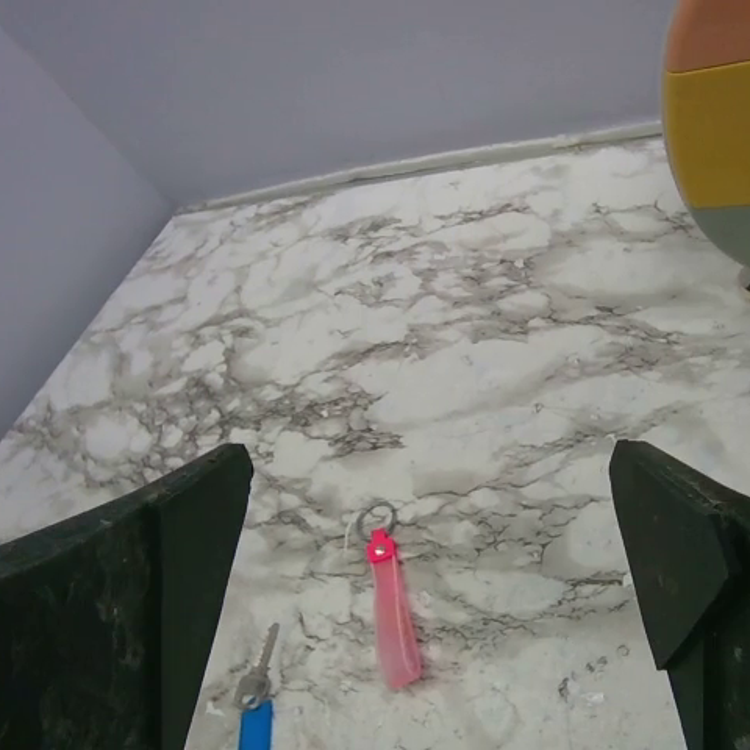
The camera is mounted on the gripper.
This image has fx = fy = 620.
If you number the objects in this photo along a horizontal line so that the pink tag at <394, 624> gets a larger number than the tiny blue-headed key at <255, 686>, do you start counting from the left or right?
left
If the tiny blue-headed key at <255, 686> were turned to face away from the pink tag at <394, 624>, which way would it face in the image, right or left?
left
